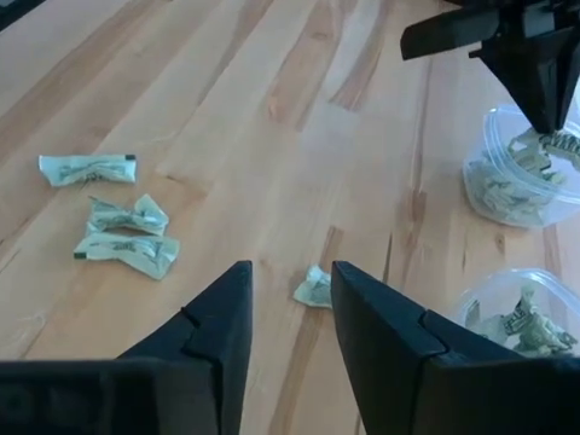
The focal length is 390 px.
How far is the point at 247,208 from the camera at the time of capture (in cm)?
27.4

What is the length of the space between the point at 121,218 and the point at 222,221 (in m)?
0.065

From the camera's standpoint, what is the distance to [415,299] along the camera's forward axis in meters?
0.264

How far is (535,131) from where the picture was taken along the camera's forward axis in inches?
11.80

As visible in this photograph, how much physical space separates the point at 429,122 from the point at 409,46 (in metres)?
0.120

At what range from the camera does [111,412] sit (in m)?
0.033

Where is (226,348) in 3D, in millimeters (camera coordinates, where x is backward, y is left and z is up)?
(-62, 10, -21)

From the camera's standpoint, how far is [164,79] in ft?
1.077

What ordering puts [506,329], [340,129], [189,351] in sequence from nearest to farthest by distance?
[189,351] → [506,329] → [340,129]

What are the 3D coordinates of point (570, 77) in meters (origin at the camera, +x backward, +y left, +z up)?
(-0.277, -0.190, 0.095)

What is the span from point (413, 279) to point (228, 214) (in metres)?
0.133

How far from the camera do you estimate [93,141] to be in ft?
0.905

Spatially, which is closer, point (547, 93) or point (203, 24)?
point (547, 93)

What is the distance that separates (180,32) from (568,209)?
0.355m

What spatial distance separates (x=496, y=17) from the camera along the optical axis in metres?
0.240

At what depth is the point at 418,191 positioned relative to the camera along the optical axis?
32.0 centimetres

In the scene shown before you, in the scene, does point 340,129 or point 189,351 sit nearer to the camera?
point 189,351
